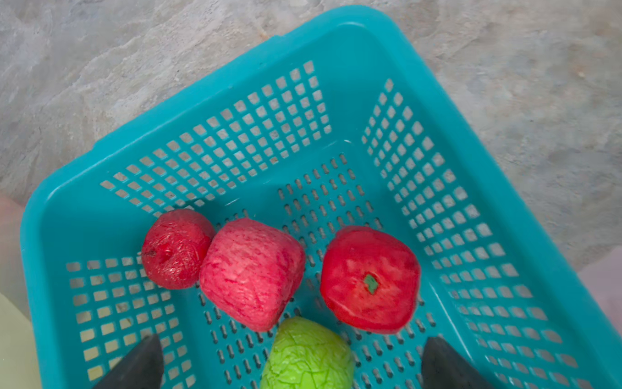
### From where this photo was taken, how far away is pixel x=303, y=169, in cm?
28.1

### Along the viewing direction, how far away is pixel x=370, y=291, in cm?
19.7

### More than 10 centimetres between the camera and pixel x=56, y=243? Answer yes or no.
yes

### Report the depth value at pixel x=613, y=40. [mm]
276

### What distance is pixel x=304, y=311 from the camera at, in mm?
259

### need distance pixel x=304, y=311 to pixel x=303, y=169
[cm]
11.3

